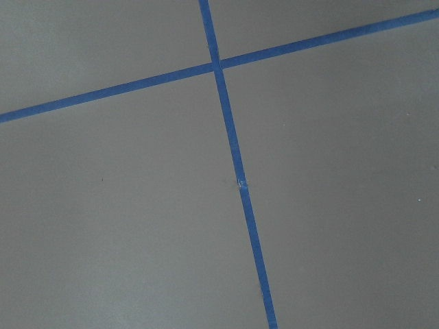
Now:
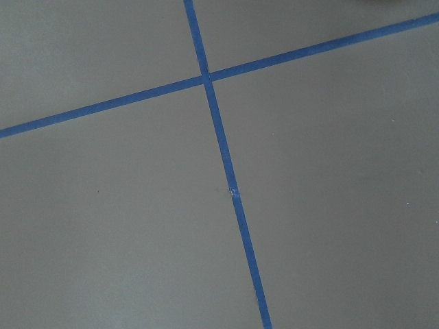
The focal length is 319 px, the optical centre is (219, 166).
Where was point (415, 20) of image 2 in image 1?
[434, 10]
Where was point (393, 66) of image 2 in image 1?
[410, 58]
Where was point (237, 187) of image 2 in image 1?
[245, 179]
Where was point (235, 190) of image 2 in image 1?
[243, 181]
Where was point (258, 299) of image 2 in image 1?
[263, 294]
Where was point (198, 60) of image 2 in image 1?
[209, 47]
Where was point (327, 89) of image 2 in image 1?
[341, 80]
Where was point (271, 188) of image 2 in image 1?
[280, 180]
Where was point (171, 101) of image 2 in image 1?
[180, 88]
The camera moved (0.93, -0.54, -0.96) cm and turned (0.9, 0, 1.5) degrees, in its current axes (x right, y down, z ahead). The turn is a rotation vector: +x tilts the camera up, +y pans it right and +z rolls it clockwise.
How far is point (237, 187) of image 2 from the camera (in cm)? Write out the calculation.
In image 1: (245, 179)
Lens distortion: small
Without the rotation = (245, 179) rotated by (-0.9, 0, -1.5) degrees = (245, 183)
Disparity in x = 245 - 237 = 8 px, too small to triangulate
Estimated depth ≈ 37.3 cm
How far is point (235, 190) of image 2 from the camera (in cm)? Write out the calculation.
In image 1: (243, 181)
Lens distortion: small
Without the rotation = (243, 181) rotated by (-0.9, 0, -1.5) degrees = (243, 185)
Disparity in x = 243 - 235 = 8 px, too small to triangulate
Estimated depth ≈ 37.3 cm
